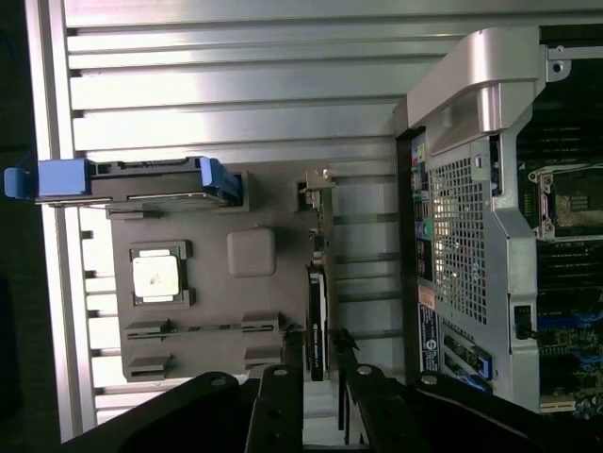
What distance separates the surface at (555, 263) from the gpu at (317, 317)? Give it in inches. Answer in JSON.
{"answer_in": 10}

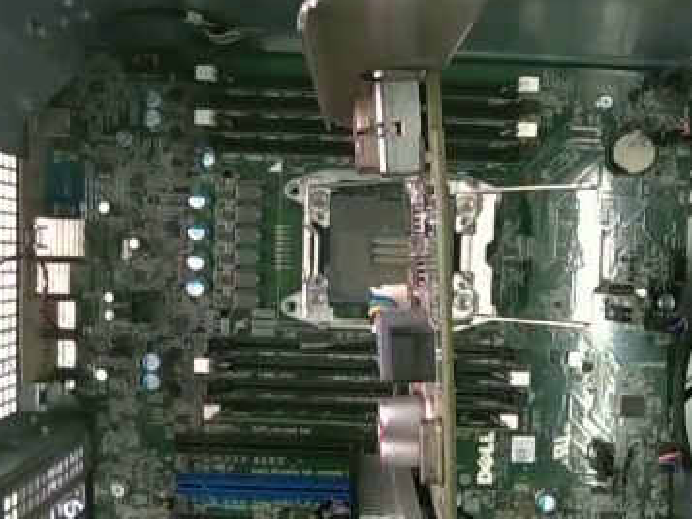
What distance separates the processor socket at (375, 252) from the surface at (644, 22)? Give it in inches. Answer in JSON.
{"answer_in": 6}

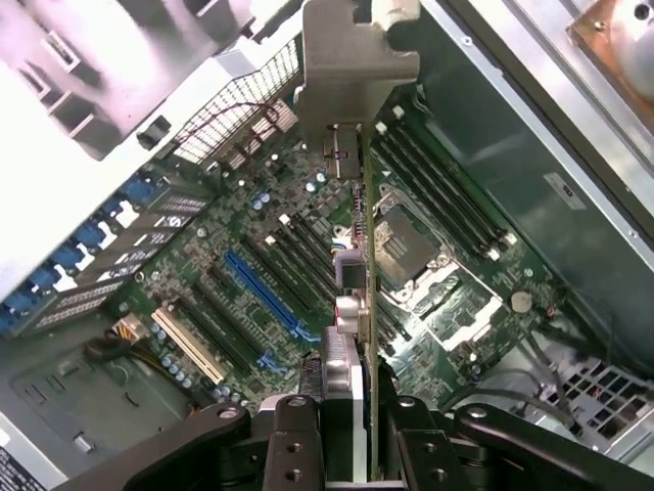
What distance separates the surface at (528, 446) from the surface at (30, 262)? Give it in inches. Answer in JSON.
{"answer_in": 10}

